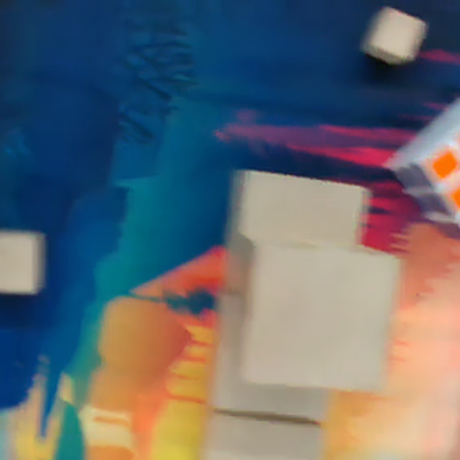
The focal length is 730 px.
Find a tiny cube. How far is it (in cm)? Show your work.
Location: (5, 250)
Opposite edges: (8, 230), (8, 293)
Size in pixels = 293 - 230 = 63 px
Physical size ~ 3.3 cm
Distance = focal length * physical size / size in pixels = 730 * 3.3 / 63 = 38.2 cm
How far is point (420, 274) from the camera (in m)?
0.43
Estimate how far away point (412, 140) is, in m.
0.41
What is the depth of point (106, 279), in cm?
41.2
